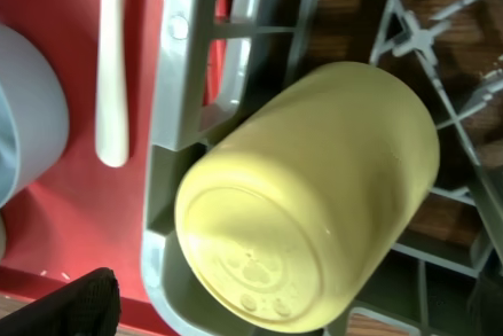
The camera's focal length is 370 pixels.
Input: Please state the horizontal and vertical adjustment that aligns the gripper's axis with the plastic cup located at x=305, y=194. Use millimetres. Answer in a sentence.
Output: The sideways and vertical offset from the gripper's axis to the plastic cup located at x=305, y=194 is 3 mm right and 23 mm up.
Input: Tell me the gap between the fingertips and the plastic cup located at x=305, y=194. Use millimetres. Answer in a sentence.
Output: The plastic cup located at x=305, y=194 sits 24 mm from the gripper's fingertips.
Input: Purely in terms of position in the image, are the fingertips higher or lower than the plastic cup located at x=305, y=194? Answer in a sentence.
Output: The fingertips are lower in the image.
